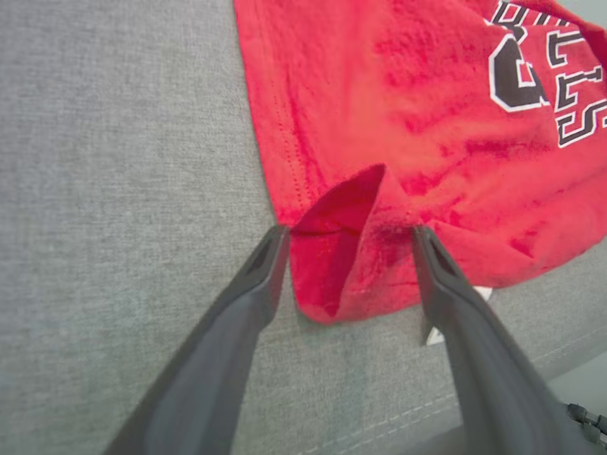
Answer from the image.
the surface at x=145, y=177 range from camera: 0.12 m
the surface at x=2, y=228 depth from viewpoint: 0.10 m
d(the surface at x=156, y=186, the surface at x=525, y=97): 0.20 m
camera range to the surface at x=588, y=31: 0.21 m
